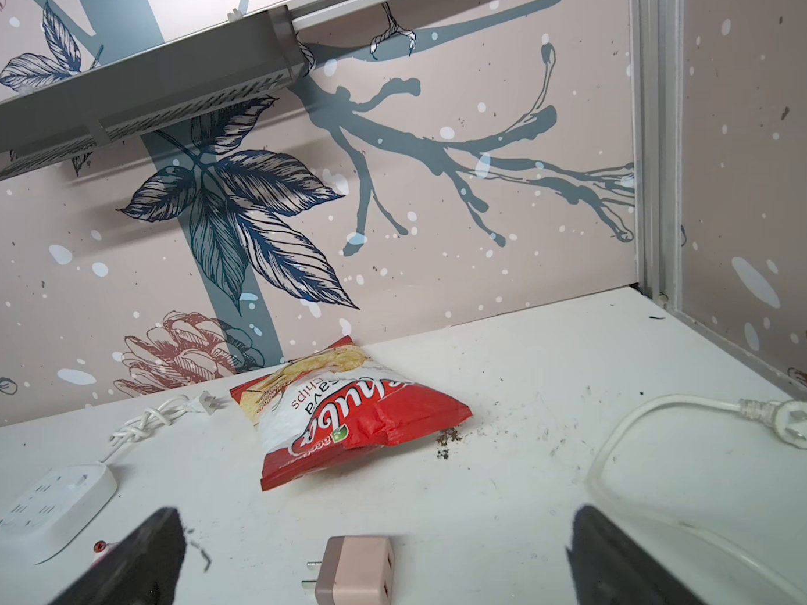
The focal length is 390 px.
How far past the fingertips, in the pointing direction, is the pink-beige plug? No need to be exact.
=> 0.09 meters along the approach axis.
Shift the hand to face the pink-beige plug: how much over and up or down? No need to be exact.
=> Roughly 0.01 meters left and 0.18 meters down.
